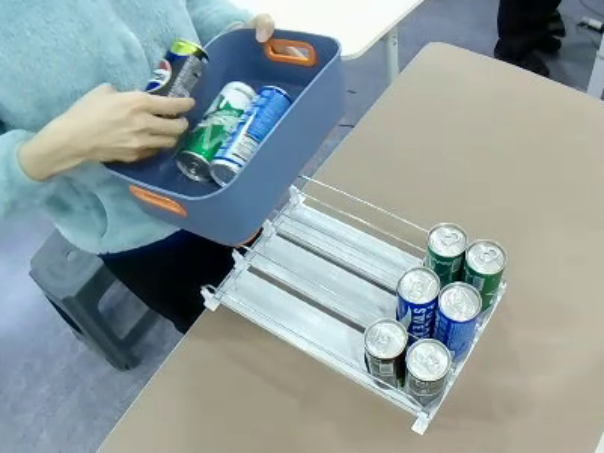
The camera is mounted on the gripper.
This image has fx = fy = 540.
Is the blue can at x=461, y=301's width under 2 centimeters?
No
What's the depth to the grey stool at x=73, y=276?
147.8 centimeters
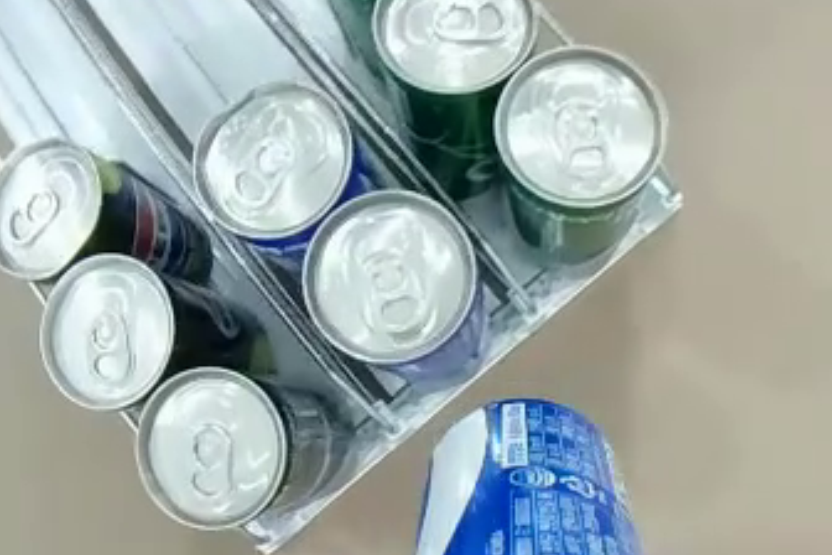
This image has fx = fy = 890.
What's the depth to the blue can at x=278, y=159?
26.1 centimeters
